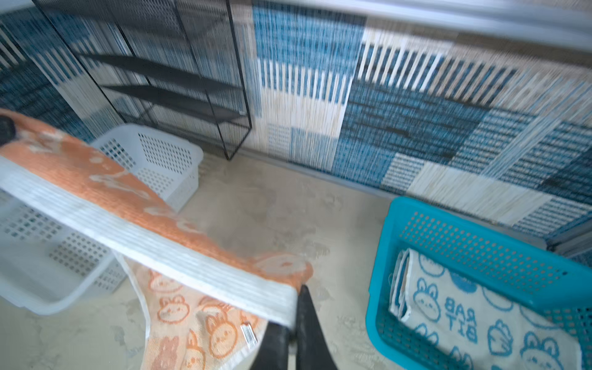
Report the depth value at the hem at [144, 233]. Answer in m.
=> The hem at [144, 233] sits about 0.09 m away.
Guess how far the white perforated basket at [167, 161] is from the lens. Answer in m.
=> Around 0.55 m.
Which is farther out, the folded teal-white rabbit towel at [480, 319] or pixel [301, 140]?
=> Pixel [301, 140] is further.
Is pixel [193, 94] at less than 0.98 m from the camera? Write 1 for yes and 0 for no.
=> 1
Guess how far pixel [412, 224] is from the lens. Answer in m.
=> 0.44 m from the camera.
